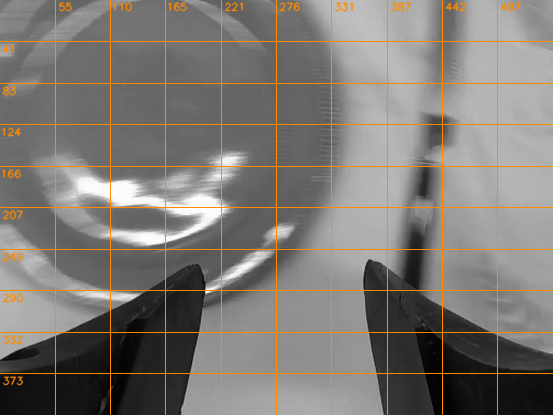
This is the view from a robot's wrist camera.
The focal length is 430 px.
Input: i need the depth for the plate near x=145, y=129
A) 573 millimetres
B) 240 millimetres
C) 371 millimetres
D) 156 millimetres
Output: B)
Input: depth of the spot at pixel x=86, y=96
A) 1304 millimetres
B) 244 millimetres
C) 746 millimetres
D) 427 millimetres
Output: B)
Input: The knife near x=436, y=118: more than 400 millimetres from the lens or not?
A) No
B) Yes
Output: A)
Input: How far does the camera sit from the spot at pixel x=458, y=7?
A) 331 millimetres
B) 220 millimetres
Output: B)
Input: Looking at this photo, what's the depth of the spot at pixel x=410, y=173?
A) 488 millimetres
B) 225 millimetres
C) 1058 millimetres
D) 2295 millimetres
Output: B)
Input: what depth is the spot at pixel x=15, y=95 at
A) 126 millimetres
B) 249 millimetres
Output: B)
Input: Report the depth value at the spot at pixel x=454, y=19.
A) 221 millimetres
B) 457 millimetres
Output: A)
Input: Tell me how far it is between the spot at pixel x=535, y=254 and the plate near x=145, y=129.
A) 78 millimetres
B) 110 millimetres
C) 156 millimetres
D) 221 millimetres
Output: D)
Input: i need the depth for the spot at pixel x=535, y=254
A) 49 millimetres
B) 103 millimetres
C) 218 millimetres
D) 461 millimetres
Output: C)
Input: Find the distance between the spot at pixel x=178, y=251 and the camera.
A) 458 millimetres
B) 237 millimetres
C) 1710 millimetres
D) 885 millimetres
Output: B)
